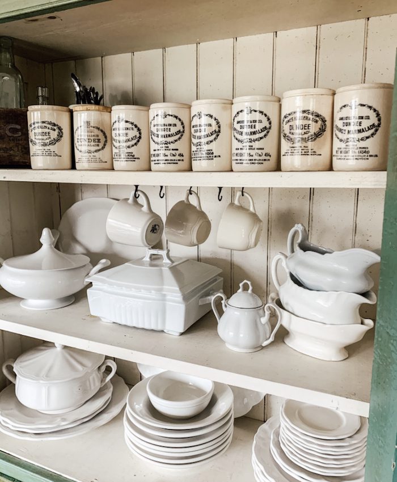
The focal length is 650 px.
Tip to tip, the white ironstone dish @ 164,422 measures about 19.0 centimetres.
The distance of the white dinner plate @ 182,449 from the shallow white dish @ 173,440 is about 2.4 centimetres.
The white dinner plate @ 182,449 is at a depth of 114.1 centimetres.
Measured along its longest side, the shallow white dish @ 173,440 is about 17.5 centimetres.
